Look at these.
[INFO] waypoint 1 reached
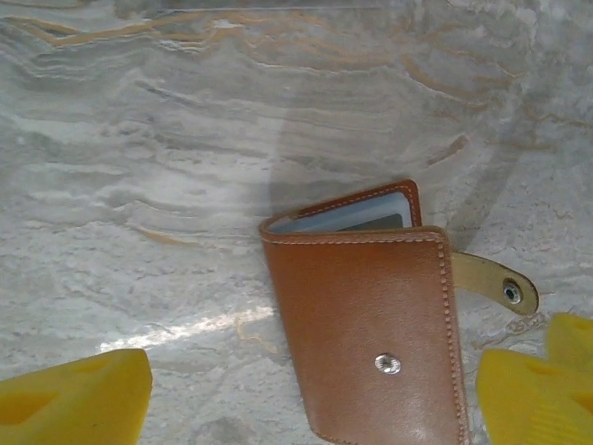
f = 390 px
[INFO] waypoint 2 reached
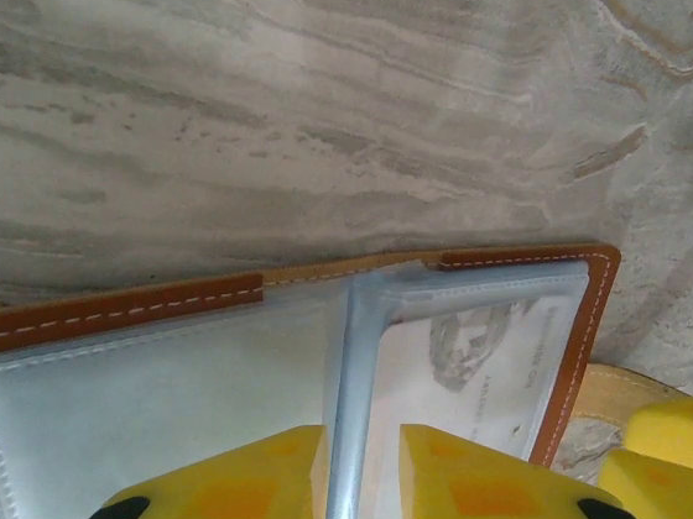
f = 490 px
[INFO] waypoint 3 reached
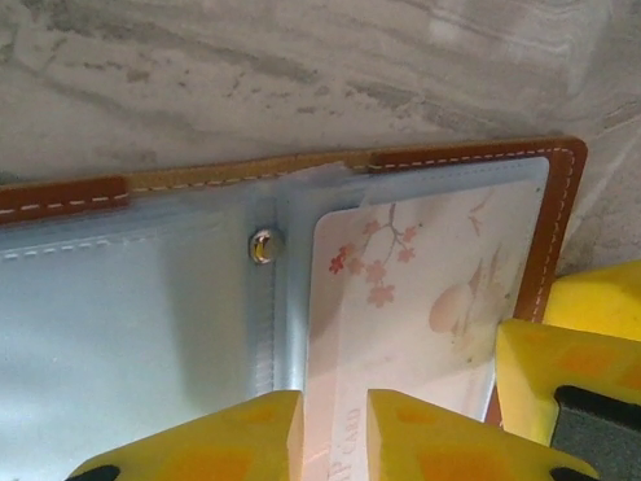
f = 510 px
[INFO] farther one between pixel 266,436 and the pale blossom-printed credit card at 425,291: the pale blossom-printed credit card at 425,291
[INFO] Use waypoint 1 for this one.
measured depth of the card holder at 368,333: 14.3 cm
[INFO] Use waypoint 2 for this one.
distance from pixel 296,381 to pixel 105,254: 4.5 cm
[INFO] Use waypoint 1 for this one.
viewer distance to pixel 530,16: 18.4 cm
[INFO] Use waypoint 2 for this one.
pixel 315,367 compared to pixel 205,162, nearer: pixel 205,162
